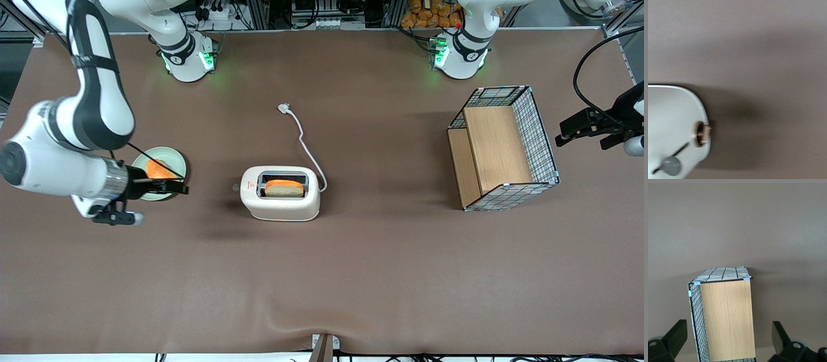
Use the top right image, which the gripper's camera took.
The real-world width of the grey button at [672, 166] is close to 0.9 inches.
